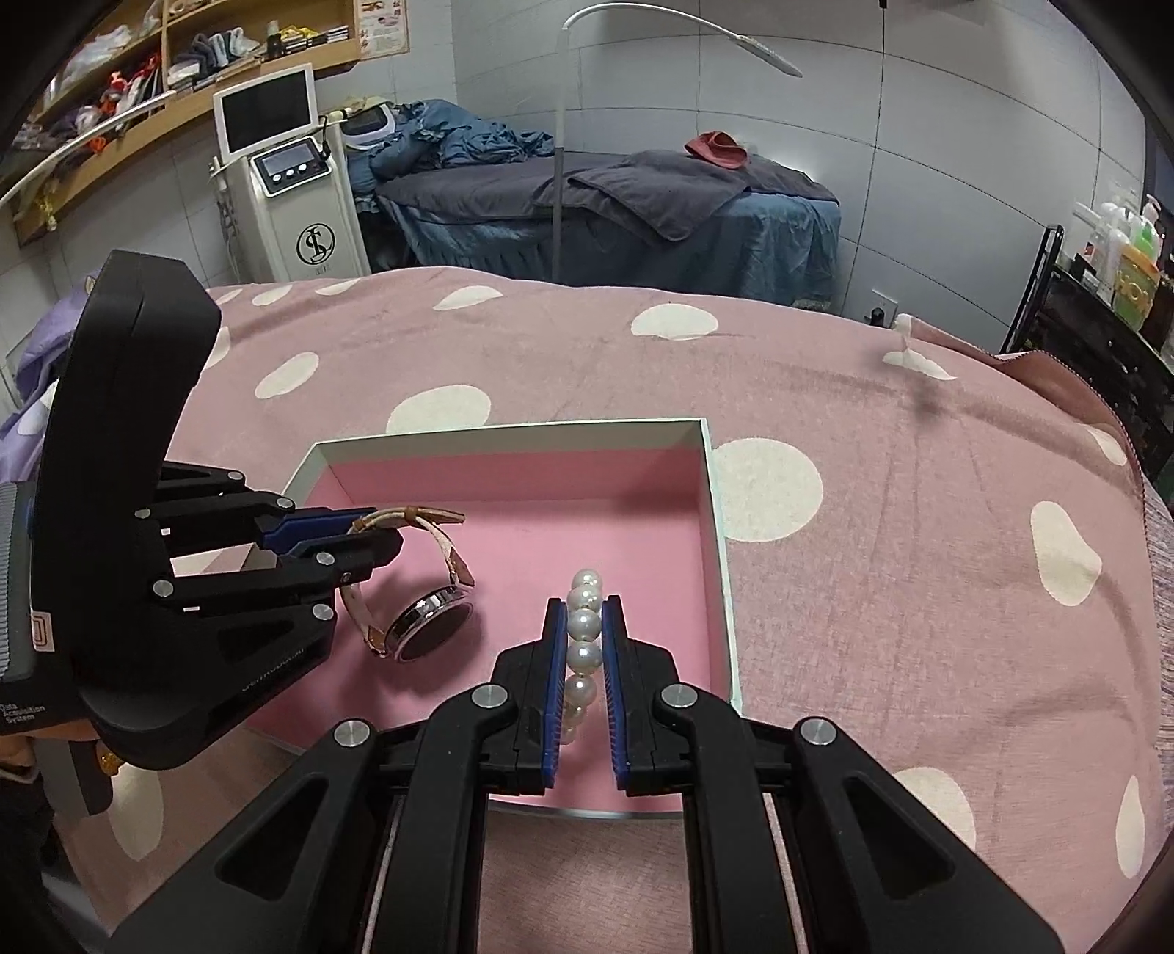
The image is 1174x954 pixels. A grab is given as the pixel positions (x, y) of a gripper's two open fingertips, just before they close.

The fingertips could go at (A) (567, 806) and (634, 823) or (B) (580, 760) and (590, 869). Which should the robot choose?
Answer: B

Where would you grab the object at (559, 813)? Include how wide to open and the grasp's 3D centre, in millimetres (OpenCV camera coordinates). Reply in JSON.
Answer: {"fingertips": [[592, 853], [595, 777]], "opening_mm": 25, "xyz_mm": [2, 96, 110]}

